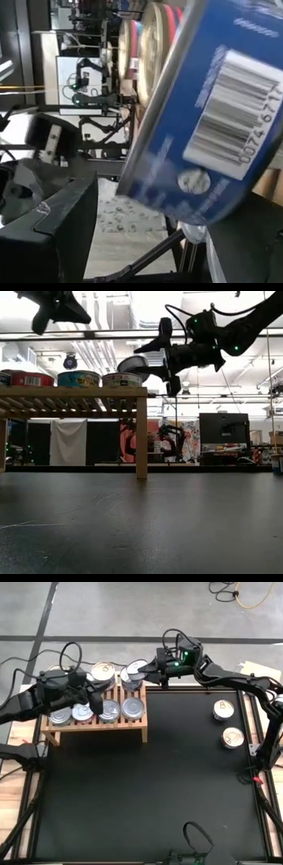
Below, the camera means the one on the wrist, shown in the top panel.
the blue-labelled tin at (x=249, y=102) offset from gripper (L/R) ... right: 2.0 centimetres
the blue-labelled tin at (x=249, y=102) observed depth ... 6.5 centimetres
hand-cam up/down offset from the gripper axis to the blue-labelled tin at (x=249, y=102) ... up: 4.2 centimetres
